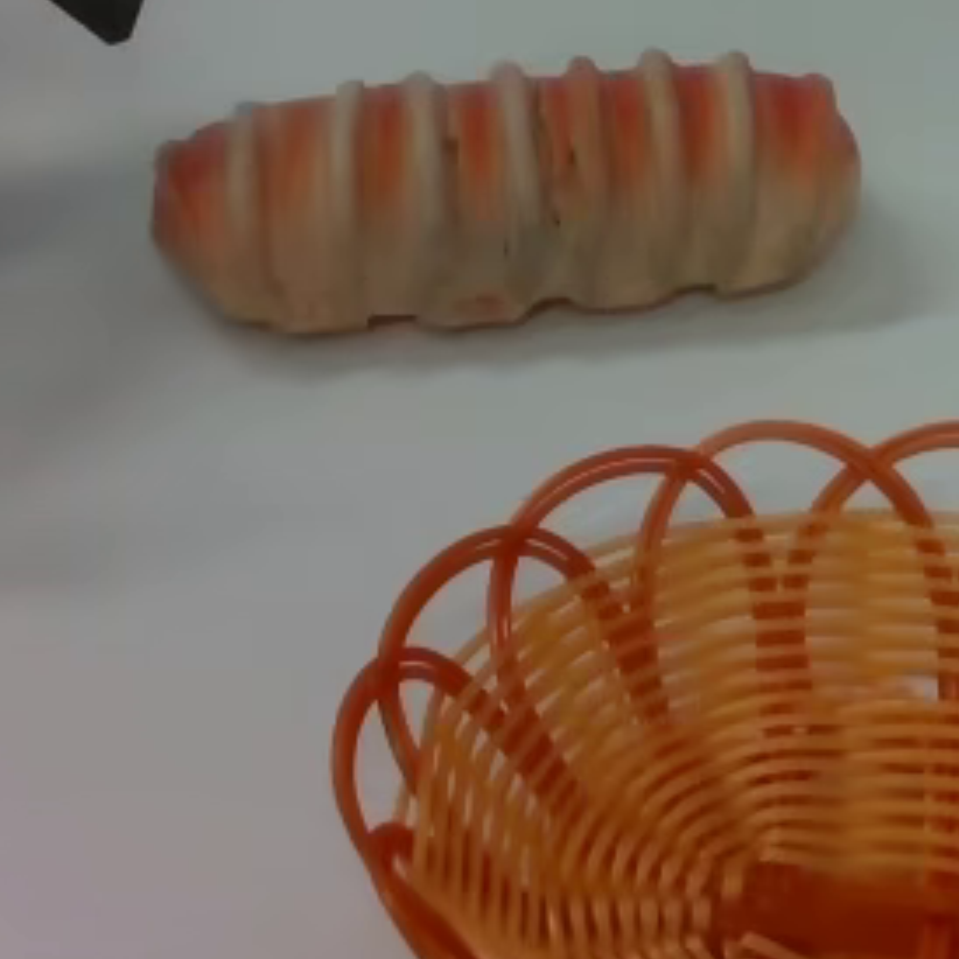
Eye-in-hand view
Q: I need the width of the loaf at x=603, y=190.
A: 5.2 cm
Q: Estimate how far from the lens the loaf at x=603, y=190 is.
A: 42.6 cm
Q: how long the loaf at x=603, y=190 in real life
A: 14.4 cm
